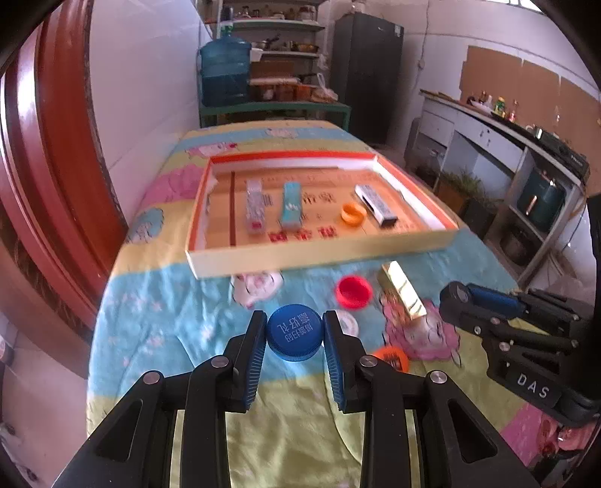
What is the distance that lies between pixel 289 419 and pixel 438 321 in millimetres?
153

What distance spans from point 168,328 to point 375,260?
7.94 inches

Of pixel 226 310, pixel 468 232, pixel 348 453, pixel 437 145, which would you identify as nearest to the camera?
pixel 348 453

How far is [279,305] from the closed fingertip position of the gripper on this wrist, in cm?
5.3

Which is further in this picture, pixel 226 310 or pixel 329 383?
pixel 226 310

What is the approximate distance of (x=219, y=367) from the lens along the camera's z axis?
71 mm

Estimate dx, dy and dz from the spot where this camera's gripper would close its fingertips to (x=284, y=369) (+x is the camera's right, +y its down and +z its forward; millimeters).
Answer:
(-8, 43, 17)

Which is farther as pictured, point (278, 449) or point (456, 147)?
point (456, 147)

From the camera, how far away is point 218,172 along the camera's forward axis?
0.347 m

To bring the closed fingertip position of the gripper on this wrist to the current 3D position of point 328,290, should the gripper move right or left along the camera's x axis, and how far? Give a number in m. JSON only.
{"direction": "right", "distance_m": 0.027}

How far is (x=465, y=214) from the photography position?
3.638 feet

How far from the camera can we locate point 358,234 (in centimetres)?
25.7

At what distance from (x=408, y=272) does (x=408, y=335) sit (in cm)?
7.4

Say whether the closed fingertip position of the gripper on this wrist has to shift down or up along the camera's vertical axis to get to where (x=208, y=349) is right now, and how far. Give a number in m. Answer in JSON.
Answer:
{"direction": "down", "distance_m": 0.033}

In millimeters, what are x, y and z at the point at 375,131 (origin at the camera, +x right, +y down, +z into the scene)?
(829, -1311, 2080)

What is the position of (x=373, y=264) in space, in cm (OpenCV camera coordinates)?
(7.6, 0.7, 22.3)

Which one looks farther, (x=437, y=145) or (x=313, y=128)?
(x=437, y=145)

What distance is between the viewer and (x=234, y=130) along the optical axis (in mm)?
571

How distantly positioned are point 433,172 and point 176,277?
1.713 meters

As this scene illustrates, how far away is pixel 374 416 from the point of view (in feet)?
0.161

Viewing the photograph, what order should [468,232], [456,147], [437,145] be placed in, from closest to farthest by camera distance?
1. [468,232]
2. [456,147]
3. [437,145]

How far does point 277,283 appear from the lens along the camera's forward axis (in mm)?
200

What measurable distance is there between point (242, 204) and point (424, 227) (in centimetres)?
24.2

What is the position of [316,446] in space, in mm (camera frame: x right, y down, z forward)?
(13, 119, 110)

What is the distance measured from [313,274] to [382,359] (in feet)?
0.317

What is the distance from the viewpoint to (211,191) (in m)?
0.298

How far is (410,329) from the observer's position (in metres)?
0.174
